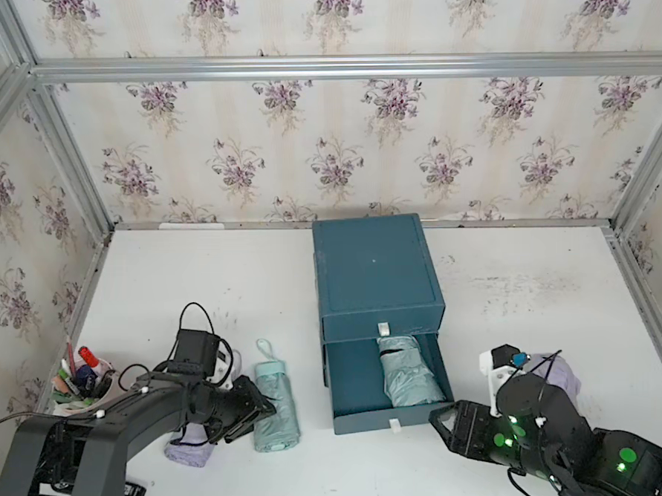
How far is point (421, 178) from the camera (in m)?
1.19
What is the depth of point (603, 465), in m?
0.54
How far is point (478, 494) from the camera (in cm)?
85.5
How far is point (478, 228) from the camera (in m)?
1.26
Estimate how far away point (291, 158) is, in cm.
114.4
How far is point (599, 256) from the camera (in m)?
1.19
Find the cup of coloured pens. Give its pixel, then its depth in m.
(79, 371), 0.879 m
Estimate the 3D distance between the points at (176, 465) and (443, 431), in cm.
44.3
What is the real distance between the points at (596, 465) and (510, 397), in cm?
10.3
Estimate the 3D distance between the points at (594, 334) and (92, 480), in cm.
91.6
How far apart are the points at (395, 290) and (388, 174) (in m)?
0.43
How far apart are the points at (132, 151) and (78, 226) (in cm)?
21.1
